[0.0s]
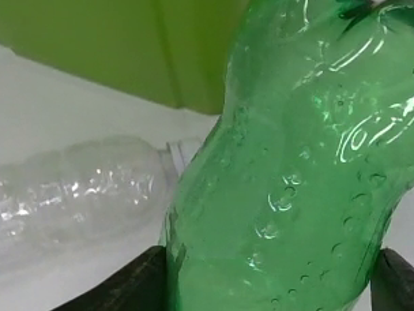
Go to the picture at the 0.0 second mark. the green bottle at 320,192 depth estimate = 12 centimeters
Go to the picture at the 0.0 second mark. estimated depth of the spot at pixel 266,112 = 13 centimeters
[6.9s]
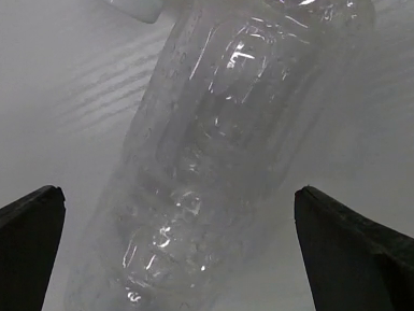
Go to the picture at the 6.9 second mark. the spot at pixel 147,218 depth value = 16 centimeters
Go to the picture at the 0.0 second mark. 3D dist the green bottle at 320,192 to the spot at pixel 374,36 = 4 centimeters
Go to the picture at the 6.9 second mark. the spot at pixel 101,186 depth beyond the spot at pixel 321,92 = 3 centimeters
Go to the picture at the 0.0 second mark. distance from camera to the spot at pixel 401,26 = 12 centimeters
